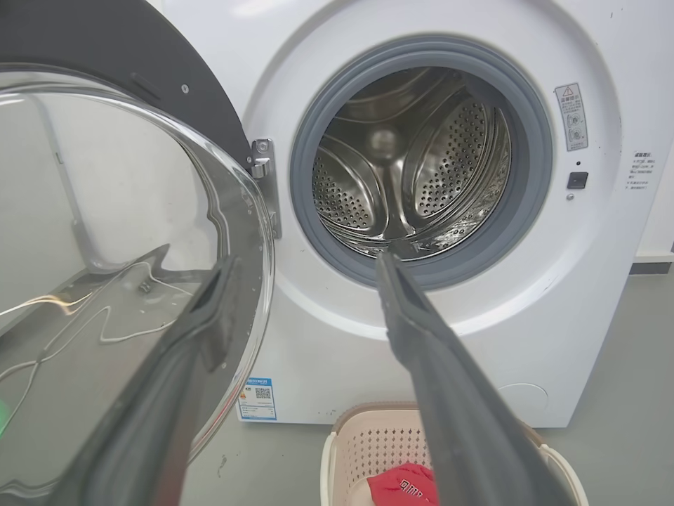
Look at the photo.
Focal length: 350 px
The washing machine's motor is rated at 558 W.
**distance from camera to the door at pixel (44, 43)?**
~19.9cm

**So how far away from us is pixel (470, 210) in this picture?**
~52.7cm

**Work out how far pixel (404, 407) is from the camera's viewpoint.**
~55.8cm

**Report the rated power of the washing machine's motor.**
The washing machine's motor is rated at 558 W.

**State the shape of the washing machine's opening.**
The washing machine's opening is round.

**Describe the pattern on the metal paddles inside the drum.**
Many small round dots or holes

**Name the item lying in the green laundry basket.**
The basket is beige, not green; a red cloth item is in it.

